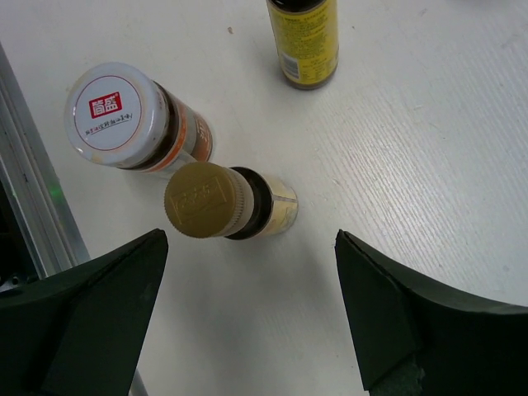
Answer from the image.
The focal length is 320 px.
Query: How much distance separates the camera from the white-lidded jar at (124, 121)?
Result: 7.3 inches
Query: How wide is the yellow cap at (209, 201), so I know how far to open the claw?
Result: 1.4 inches
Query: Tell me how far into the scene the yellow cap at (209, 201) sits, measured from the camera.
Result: 4.5 inches
